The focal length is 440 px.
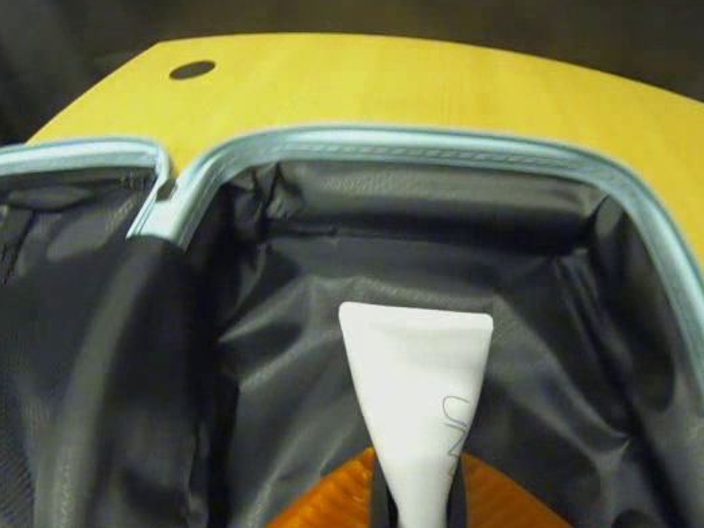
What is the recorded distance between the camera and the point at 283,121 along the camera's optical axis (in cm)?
35.0

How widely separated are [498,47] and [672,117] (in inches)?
9.76

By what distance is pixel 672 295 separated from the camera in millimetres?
145

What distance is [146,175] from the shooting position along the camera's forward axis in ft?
0.710

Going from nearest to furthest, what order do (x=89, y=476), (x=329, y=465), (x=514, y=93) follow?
1. (x=89, y=476)
2. (x=329, y=465)
3. (x=514, y=93)

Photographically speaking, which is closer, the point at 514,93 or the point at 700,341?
the point at 700,341

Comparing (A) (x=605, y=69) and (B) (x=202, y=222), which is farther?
(A) (x=605, y=69)

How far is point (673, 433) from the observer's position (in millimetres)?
126

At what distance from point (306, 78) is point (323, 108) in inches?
3.13

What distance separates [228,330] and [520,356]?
0.461 feet

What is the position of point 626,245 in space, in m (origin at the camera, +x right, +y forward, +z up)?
(0.134, 0.181, 0.012)

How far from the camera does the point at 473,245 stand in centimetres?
22.6

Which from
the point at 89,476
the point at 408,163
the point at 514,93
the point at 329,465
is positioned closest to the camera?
the point at 89,476

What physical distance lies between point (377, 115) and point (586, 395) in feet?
0.973

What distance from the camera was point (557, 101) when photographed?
385 mm

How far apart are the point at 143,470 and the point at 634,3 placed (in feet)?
2.231

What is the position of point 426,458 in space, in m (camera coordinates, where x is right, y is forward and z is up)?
(0.021, 0.121, -0.069)

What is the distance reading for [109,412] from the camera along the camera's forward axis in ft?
0.407

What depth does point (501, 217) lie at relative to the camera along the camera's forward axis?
0.686ft

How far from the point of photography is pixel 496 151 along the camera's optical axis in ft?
0.640

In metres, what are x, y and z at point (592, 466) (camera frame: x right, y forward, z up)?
(0.104, 0.150, -0.103)

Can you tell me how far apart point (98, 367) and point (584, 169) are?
0.236 metres

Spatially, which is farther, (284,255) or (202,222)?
(284,255)
